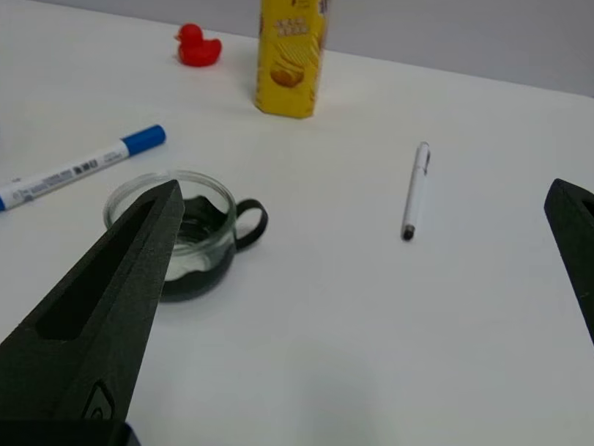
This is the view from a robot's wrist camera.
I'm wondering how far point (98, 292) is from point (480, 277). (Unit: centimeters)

About 29.8cm.

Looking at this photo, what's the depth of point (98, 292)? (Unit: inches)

The depth is 3.4in.

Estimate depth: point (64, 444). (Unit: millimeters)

The depth is 57mm.

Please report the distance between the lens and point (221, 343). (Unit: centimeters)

About 27.7cm.

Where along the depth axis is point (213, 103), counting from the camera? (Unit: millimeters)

Maybe 488mm.

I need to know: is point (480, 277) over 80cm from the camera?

no

